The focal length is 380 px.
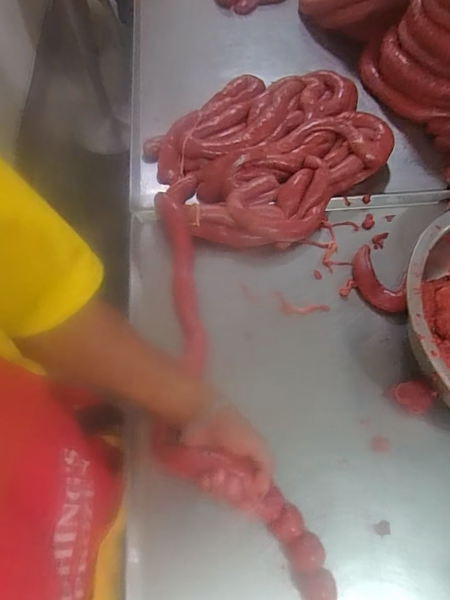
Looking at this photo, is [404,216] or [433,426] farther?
[404,216]

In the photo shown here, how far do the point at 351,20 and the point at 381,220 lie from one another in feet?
1.75

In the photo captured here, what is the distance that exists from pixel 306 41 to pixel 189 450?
0.98 meters

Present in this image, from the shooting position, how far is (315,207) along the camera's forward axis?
23.98 inches

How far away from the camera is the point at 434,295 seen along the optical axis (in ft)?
1.70

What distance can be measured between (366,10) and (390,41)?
0.329 feet

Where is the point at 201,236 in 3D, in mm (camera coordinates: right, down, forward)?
(-37, -100, 593)

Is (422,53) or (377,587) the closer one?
(377,587)

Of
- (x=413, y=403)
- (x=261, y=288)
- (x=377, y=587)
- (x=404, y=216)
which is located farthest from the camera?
(x=404, y=216)

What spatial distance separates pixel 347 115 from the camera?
2.236 feet

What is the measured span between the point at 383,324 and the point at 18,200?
0.48m

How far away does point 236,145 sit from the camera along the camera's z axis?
67.5 cm

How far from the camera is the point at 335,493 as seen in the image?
44.7cm

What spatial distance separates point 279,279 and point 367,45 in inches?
25.85

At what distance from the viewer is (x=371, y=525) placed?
0.43 metres

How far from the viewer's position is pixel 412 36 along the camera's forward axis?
715 mm

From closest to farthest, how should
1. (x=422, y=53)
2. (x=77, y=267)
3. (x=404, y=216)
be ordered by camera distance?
(x=77, y=267)
(x=404, y=216)
(x=422, y=53)

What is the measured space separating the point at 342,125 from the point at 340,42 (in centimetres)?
38.8

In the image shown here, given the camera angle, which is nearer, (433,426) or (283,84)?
(433,426)

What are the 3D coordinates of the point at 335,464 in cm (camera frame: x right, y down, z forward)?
(13.6, 20.3, 46.2)

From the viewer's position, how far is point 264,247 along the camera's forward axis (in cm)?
58.9

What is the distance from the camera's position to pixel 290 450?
469 millimetres

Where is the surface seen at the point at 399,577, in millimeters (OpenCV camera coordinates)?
(190, 303, 409)
